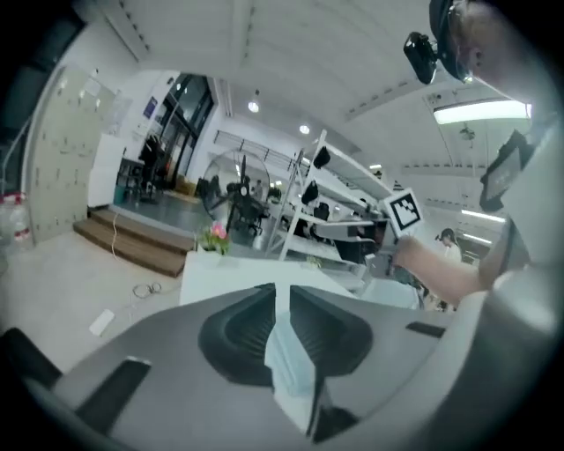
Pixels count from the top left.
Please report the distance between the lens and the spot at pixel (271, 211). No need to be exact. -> About 265 cm from the camera.
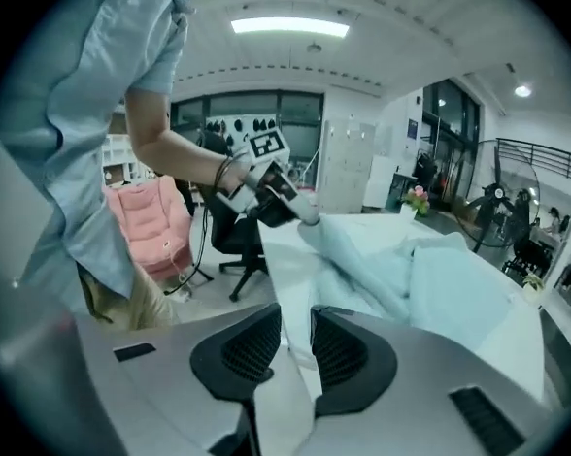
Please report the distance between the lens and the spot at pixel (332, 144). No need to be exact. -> About 231 cm from the camera.
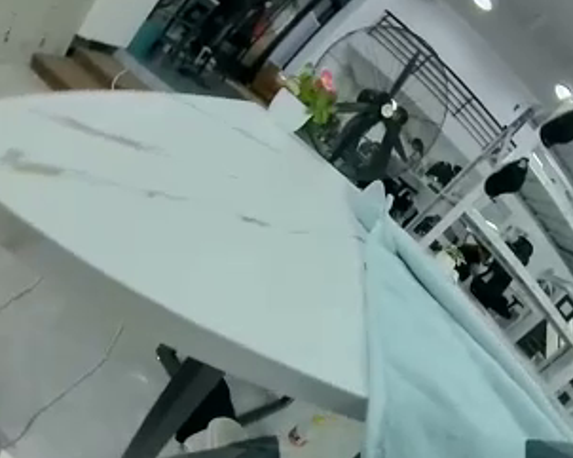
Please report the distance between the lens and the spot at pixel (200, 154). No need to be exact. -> About 23 cm from the camera.
